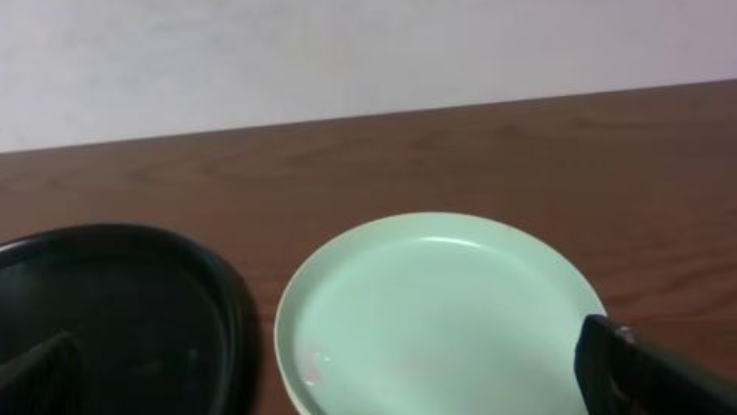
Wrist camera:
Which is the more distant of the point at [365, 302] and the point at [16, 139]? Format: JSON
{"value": "point at [16, 139]"}
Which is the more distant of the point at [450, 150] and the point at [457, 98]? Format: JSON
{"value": "point at [457, 98]"}
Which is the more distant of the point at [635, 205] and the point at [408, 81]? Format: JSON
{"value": "point at [408, 81]"}
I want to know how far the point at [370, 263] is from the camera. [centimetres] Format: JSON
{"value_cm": 36.0}
